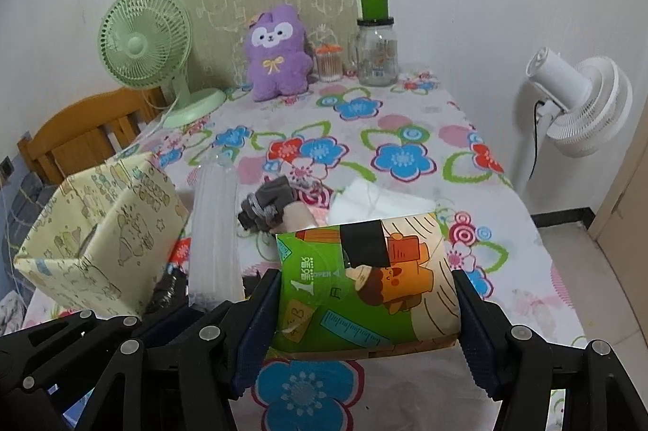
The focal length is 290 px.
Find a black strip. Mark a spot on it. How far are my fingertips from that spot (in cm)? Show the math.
Where the fingertips would meet: pixel (367, 280), depth ~ 12.9 cm
Black strip: pixel (362, 242), depth ~ 11.5 cm
Forward = object depth - fingertip depth = 11.5 - 12.9 = -1.4 cm
Right of the fingertips ~ -0.2 cm
Down from the fingertips ~ -2.0 cm
Straight-line distance = sqrt(forward**2 + right**2 + down**2) = sqrt((-1.4)**2 + (-0.2)**2 + (-2.0)**2) = 2.4 cm
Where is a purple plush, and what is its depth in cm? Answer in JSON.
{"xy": [275, 53], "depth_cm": 51.4}
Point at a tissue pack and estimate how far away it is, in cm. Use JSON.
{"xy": [367, 287], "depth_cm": 10.3}
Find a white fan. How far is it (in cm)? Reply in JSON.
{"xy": [580, 103], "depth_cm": 52.0}
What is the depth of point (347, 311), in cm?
9.9
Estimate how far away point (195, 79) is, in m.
0.634
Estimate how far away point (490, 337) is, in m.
0.072
